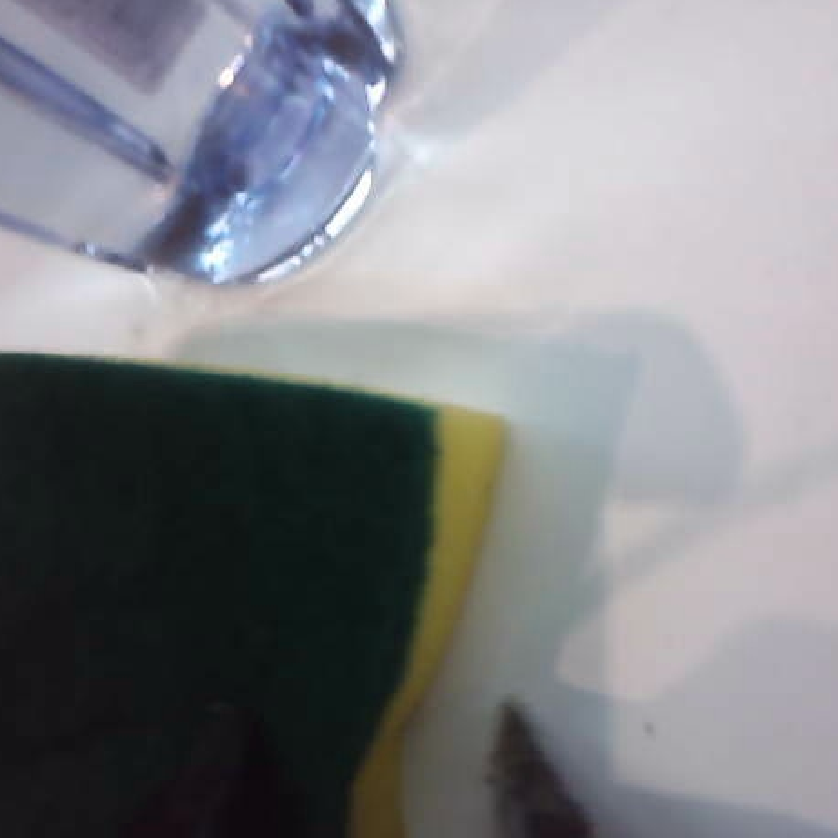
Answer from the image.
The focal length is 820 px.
Q1. Could you tell me how far to the left or right the sponge at 180,557 is from the fingers? Answer in a sentence.
A1. The side-to-side move that centers the gripper on the sponge at 180,557 is 25 mm left.

Q2. Which one, up or down in the camera frame, makes the tool point straight at the sponge at 180,557? Answer in a sentence.
A2. In the camera picture, the jaws need to travel toward the sponge at 180,557 by going up.

Q3. Estimate depth: the sponge at 180,557. Tell me briefly.
A3. The scene depth at the sponge at 180,557 is 100 mm.

